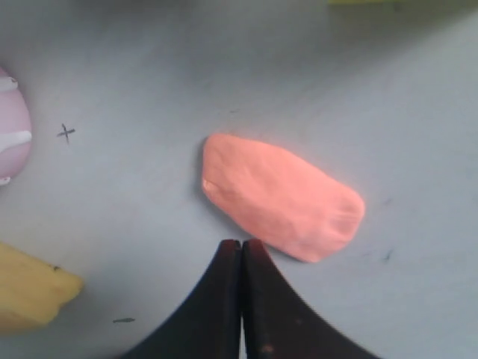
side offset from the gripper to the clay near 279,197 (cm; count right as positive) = 1.6
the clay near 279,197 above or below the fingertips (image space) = above
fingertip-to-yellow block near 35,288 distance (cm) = 12.6
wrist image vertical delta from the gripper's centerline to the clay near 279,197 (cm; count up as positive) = 0.8
